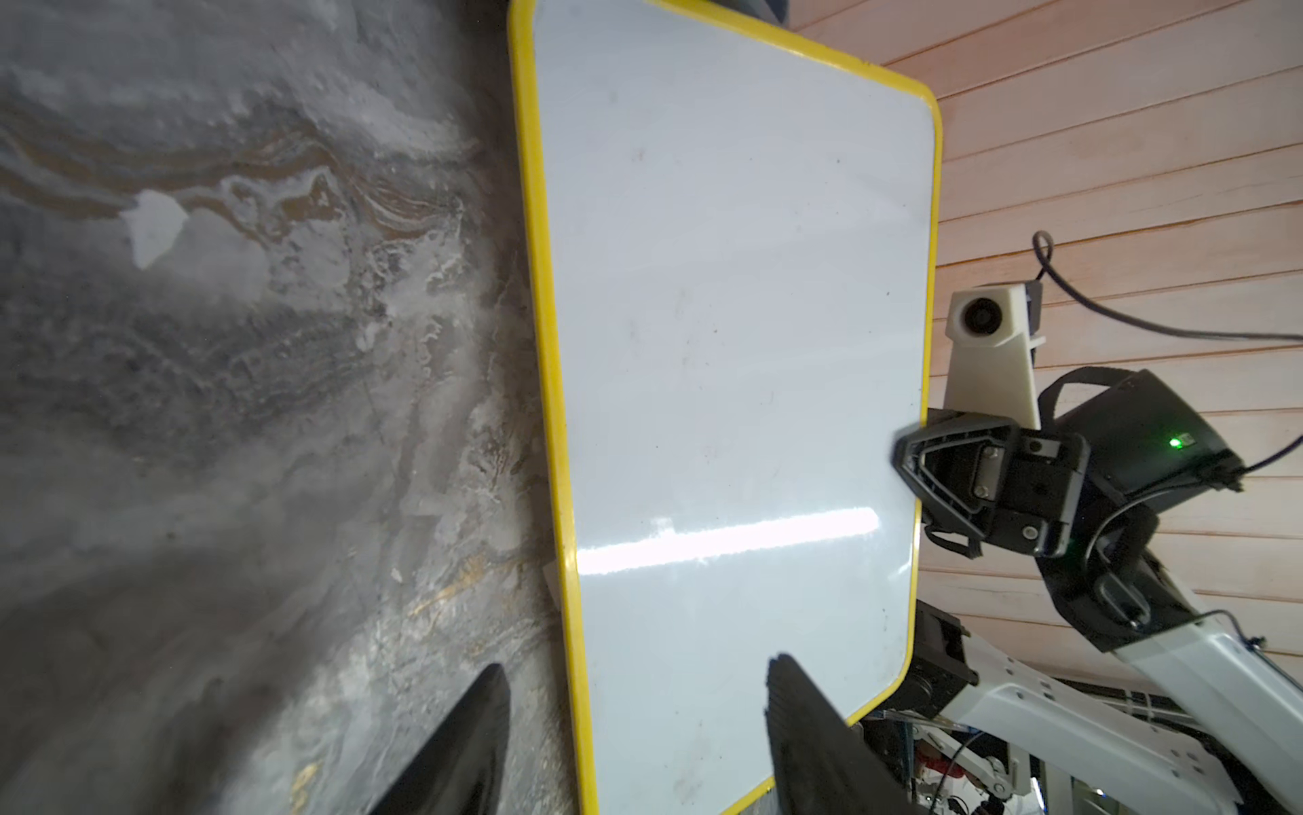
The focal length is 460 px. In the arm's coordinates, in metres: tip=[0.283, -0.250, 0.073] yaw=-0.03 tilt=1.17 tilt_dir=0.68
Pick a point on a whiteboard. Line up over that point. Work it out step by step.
Whiteboard: at (726, 352)
Spot straight below the gripper: (448, 636)
Gap right in the picture ≈ 0.053 m
Gap up in the picture ≈ 0.080 m
Picture right, in the arm's axes = (cos(yaw), sin(yaw)) = (cos(-0.03), sin(-0.03)) = (1.000, -0.030)
Picture up, in the arm's axes = (-sin(yaw), cos(yaw)) = (0.030, 1.000)
Move = gap right × picture right + gap up × picture up = 0.053 × (1.000, -0.030) + 0.080 × (0.030, 1.000) = (0.055, 0.078) m
Goal = tip + move = (0.283, -0.250) + (0.055, 0.078) = (0.338, -0.172) m
Length of the move = √(0.055² + 0.078²) = 0.095 m
Lined up to begin with (within 0.02 m)? 0.095 ≥ 0.02, so no
